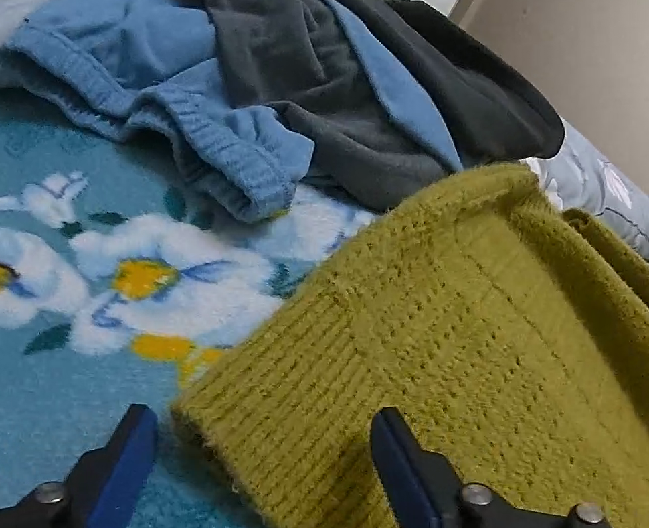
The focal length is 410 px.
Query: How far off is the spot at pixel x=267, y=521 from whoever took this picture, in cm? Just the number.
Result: 10.3
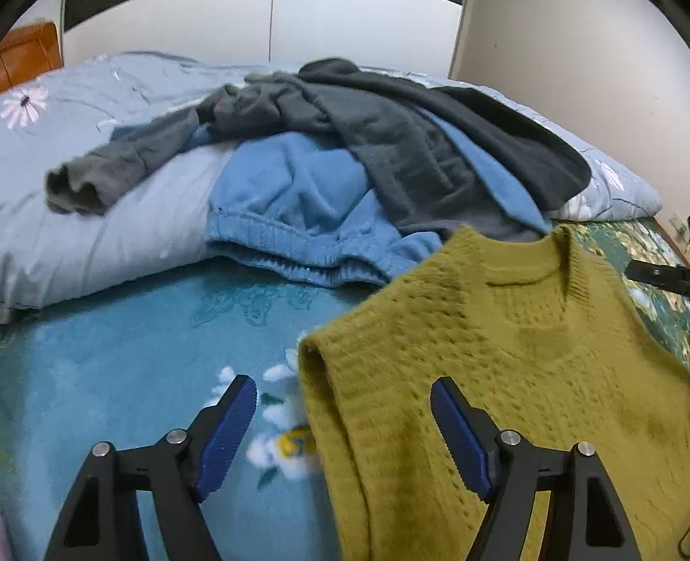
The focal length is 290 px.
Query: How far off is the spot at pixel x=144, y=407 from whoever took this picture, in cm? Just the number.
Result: 12.9
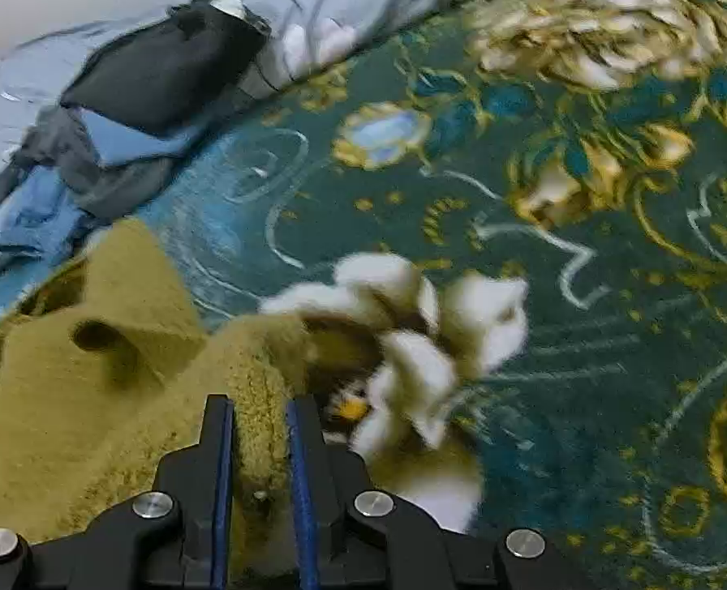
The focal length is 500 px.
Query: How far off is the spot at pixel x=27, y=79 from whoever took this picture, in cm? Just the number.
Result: 101.5
